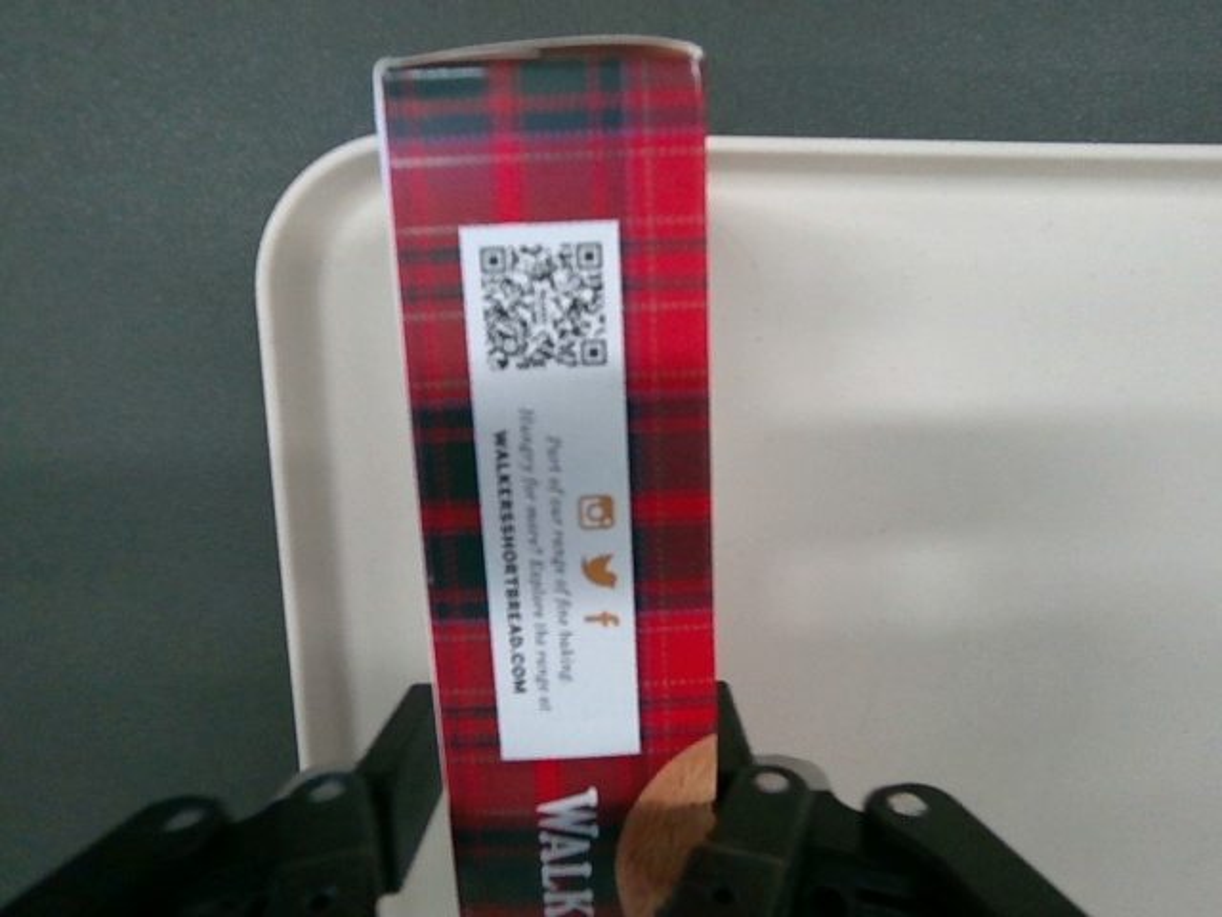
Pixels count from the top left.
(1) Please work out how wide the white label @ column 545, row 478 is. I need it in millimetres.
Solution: 21 millimeters.
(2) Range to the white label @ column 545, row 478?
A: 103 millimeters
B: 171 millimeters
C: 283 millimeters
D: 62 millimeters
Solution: A
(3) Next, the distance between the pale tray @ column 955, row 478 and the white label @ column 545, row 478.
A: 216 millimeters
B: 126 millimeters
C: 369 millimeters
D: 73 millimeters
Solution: B
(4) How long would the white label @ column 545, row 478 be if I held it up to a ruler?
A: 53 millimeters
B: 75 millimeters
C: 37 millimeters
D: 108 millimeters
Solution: B
